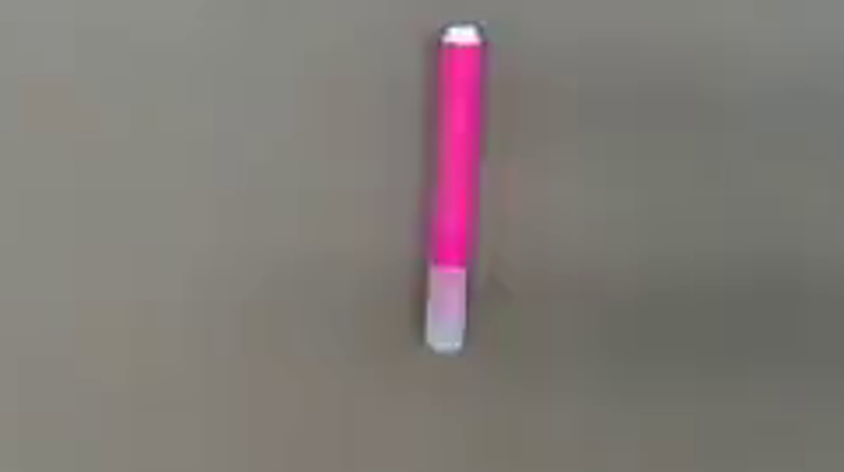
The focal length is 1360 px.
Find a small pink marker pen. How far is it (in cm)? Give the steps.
Position in the image: (464, 43)
Edge pixels: (446, 352), (464, 27)
Size in pixels = sqrt((464 - 446)**2 + (352 - 27)**2) = 325 px
True size ~ 13.2 cm
Distance = focal length * true size / size in pixels = 1360 * 13.2 / 325 = 55.2 cm
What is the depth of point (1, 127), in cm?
55.8
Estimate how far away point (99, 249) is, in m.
0.565
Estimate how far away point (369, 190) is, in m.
0.556
